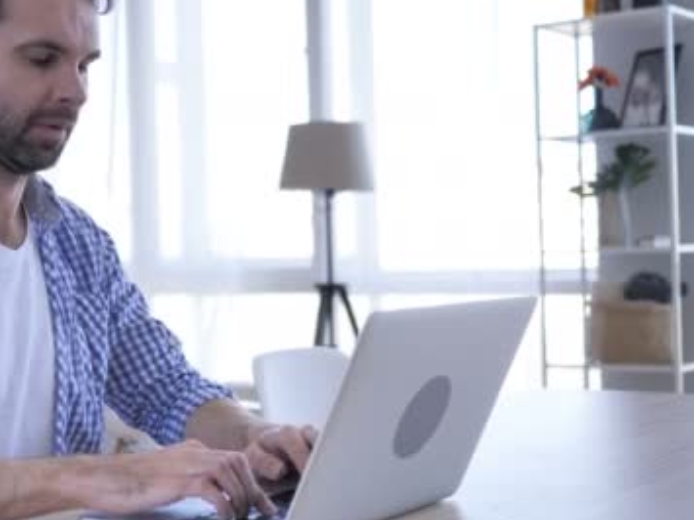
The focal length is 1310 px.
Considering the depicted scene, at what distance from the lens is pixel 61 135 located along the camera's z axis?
65.2 inches

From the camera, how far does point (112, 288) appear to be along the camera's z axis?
1.89 metres

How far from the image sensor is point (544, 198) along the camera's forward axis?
188 inches

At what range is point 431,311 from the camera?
3.89 feet

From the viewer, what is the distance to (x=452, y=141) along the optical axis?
503 centimetres

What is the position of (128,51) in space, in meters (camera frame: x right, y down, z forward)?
(-1.00, -0.96, 5.96)

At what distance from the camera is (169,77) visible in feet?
19.2

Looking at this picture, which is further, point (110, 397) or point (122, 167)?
point (122, 167)

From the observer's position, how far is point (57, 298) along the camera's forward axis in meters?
1.72

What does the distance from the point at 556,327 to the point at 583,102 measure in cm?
85

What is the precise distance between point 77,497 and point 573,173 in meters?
3.66

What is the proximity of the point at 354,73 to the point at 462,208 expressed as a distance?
0.76m

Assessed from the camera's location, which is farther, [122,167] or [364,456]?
[122,167]

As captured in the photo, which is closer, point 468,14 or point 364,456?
point 364,456

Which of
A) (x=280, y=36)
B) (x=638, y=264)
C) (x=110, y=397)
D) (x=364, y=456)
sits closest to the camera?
(x=364, y=456)

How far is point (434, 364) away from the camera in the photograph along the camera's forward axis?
1250 millimetres

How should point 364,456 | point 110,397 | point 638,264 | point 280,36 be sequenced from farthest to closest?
point 280,36
point 638,264
point 110,397
point 364,456

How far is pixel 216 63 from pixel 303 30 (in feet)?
1.48

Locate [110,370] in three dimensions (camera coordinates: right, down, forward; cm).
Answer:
(-34, 16, 187)

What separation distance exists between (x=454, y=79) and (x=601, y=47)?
2.12 feet

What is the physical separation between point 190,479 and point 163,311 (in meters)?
4.72

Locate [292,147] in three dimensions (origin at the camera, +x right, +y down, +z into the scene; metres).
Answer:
(-0.20, -0.41, 4.77)

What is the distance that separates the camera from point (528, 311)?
1.37 meters
